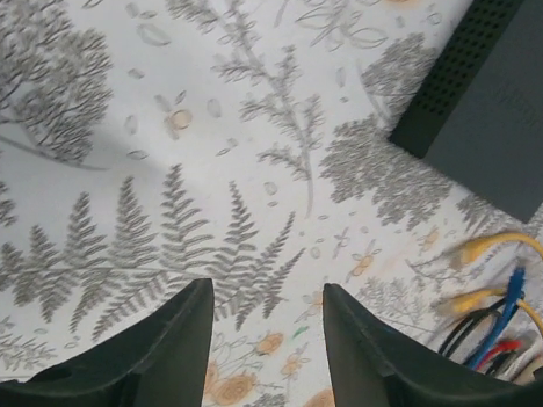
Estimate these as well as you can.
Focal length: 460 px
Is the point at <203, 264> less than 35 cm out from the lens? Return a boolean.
true
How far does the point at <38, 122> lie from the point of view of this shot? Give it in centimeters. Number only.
15.2
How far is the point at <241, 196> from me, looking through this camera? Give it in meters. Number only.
0.212
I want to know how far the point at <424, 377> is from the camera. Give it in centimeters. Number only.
7.1
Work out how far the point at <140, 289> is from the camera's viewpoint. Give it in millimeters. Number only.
206
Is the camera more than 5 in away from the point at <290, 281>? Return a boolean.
true
